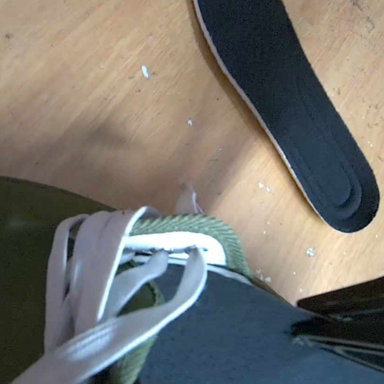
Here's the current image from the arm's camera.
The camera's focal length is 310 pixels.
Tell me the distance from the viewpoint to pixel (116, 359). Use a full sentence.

The camera sees pixel (116, 359) at a depth of 7.9 centimetres.

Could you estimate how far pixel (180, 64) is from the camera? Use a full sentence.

Pixel (180, 64) lies at roughly 23.0 centimetres from the camera.

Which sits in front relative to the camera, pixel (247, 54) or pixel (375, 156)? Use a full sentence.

Depth-wise, of pixel (247, 54) and pixel (375, 156), the nearer is pixel (247, 54).

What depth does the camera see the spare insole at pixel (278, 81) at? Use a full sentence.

The depth at the spare insole at pixel (278, 81) is 27.3 centimetres.

